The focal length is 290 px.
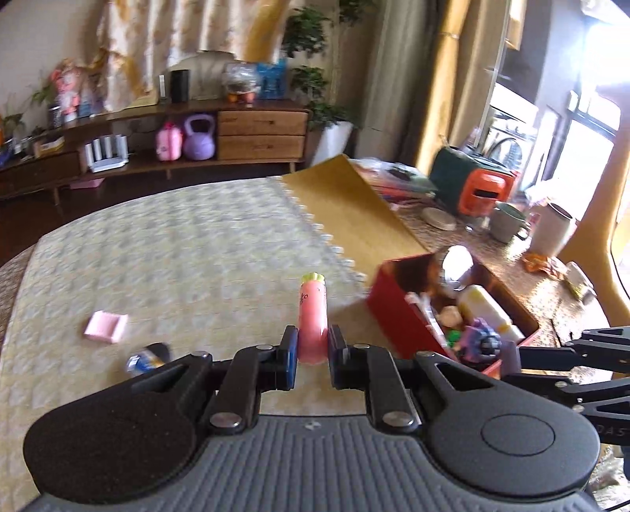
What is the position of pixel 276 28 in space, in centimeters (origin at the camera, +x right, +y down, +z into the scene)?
(-20.7, -134.0, 129.4)

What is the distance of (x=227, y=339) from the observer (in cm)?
31.1

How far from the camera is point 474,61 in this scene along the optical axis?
47.36 inches

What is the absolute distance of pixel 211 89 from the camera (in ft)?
5.10

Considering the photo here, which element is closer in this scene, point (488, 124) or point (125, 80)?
point (125, 80)

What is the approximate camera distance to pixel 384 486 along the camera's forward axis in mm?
41

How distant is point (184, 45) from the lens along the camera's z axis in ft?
3.99

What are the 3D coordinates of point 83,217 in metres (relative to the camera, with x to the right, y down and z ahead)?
(-0.444, -0.086, 0.442)

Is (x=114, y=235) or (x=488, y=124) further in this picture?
(x=488, y=124)

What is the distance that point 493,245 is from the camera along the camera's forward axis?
57.6 cm

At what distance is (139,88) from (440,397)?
1.91 metres

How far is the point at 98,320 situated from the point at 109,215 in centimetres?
26.8

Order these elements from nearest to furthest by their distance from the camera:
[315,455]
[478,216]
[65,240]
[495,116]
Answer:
1. [315,455]
2. [65,240]
3. [478,216]
4. [495,116]

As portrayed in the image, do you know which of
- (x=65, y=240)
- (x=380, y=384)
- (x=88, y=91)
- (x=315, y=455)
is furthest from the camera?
(x=88, y=91)

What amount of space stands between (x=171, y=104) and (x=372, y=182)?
146.2 centimetres

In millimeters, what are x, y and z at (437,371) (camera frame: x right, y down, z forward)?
(37, 32, 78)

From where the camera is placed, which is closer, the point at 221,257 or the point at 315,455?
the point at 315,455

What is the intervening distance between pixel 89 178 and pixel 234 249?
1.54 meters

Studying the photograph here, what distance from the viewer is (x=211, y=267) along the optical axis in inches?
15.72

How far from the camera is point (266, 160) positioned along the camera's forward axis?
162.1 centimetres

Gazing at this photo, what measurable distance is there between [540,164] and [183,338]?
303.2cm

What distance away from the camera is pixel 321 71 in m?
1.54

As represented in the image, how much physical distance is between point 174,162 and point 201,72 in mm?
629
